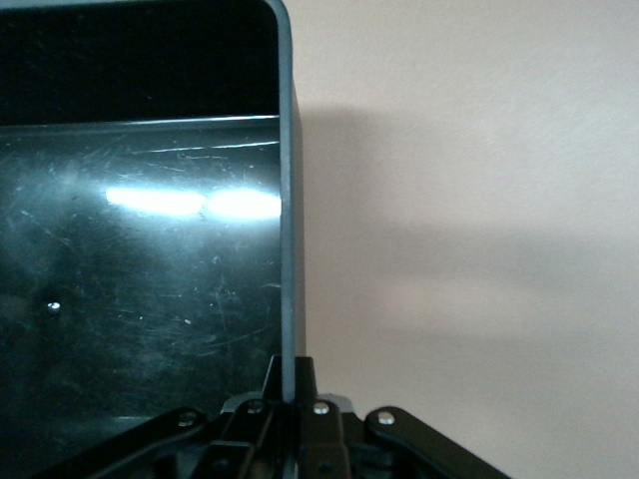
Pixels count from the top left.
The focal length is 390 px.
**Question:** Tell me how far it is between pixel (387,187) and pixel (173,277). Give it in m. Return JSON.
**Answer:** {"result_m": 0.139}

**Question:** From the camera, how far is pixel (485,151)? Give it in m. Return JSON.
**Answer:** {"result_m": 0.222}

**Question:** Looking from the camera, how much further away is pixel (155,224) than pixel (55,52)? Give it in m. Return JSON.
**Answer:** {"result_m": 0.075}

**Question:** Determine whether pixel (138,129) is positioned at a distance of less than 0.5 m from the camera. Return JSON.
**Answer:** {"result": true}

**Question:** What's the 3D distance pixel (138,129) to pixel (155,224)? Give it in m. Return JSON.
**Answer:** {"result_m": 0.056}

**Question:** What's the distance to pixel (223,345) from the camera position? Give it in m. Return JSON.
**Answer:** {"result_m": 0.232}

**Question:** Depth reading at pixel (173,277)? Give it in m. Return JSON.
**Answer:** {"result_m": 0.231}

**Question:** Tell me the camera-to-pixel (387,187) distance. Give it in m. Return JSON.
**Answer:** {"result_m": 0.228}

